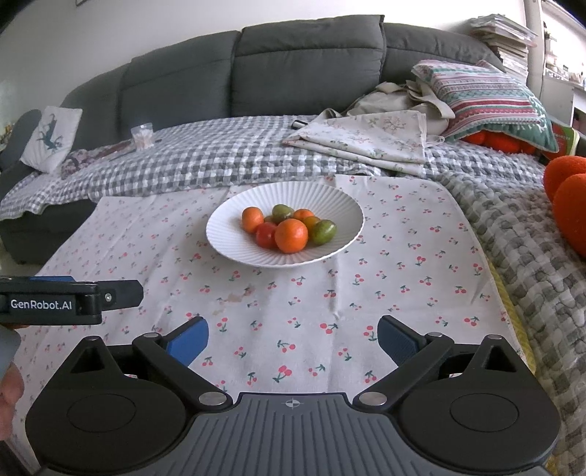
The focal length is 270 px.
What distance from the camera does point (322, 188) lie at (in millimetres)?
431

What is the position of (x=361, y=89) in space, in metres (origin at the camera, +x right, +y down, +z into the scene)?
(0.236, -0.573, 0.816)

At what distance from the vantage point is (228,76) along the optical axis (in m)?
0.92

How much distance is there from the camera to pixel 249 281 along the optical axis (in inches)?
13.13

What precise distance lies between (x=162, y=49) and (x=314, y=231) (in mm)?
1289

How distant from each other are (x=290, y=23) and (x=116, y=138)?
0.95 metres

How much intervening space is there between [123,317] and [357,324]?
0.930 feet

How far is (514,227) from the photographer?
10.91 inches

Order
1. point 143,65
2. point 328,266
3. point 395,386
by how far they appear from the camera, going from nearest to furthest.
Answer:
point 395,386, point 328,266, point 143,65

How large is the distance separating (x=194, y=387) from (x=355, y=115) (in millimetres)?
726

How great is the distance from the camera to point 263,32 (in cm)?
84.2

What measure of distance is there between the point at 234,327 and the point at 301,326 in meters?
0.07

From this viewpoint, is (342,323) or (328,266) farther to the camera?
(328,266)

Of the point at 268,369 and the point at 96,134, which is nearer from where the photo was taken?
the point at 268,369

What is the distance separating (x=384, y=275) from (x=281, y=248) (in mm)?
129

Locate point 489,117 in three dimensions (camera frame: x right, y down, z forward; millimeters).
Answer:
(453, -315, 457)

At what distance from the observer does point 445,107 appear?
51.0 cm

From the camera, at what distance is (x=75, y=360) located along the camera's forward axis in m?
0.06

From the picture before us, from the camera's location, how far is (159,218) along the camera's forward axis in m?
0.48

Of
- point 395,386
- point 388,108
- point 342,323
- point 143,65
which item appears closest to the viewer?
point 395,386

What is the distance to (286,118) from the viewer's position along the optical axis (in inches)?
34.04

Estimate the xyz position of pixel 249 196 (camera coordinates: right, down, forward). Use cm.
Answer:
(-7.1, -9.2, 43.4)

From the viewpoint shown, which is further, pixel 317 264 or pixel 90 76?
pixel 90 76
